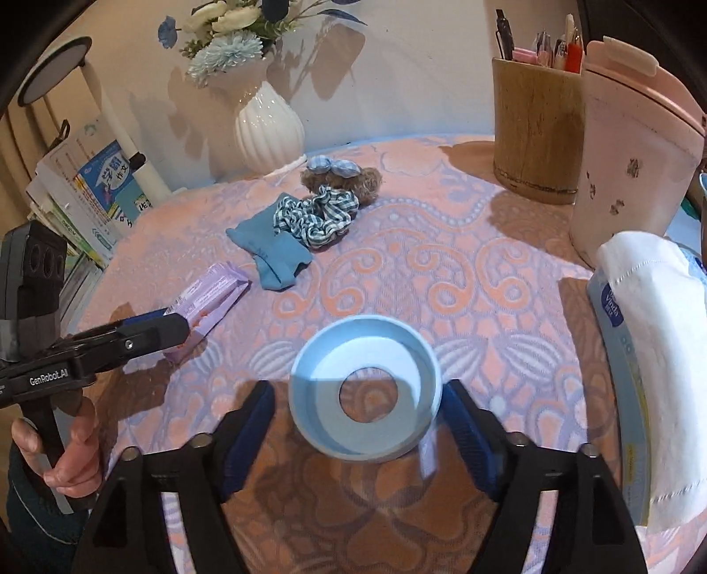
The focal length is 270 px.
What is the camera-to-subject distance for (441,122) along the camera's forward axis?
0.304 m

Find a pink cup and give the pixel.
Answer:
[631,154]

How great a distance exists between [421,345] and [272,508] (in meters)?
0.106

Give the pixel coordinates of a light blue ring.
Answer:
[366,445]

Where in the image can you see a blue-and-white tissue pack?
(640, 353)

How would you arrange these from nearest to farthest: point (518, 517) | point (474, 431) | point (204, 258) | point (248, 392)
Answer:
point (518, 517), point (474, 431), point (248, 392), point (204, 258)

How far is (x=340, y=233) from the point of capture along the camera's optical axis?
7.49 inches

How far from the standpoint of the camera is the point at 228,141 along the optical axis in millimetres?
367

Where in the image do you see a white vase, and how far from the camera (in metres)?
(270, 128), 0.259 metres

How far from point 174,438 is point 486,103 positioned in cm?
48.8

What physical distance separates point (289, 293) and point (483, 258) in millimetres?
127

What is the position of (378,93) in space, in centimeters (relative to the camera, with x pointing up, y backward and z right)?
(30.2, -28.5, 3.1)

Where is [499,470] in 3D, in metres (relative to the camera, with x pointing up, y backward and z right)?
(-0.045, -0.060, 0.040)

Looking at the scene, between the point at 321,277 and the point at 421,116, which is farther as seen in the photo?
the point at 421,116

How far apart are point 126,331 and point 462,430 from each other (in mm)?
167

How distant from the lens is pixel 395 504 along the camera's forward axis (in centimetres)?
9.4

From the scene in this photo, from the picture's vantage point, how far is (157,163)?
0.394m

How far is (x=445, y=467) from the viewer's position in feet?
0.323

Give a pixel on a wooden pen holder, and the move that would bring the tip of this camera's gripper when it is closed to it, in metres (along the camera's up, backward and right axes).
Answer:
(534, 132), offset (0.170, -0.006, 0.131)

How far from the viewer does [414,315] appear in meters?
0.146

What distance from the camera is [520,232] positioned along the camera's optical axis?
16.0cm

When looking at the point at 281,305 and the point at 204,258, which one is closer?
the point at 281,305
